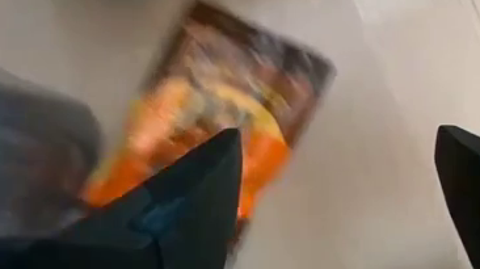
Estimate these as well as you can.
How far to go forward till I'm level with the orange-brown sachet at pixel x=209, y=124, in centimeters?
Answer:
~8.2 cm.
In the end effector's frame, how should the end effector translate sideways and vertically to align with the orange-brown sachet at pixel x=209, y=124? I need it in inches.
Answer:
2.1 in to the left / 1.4 in down.
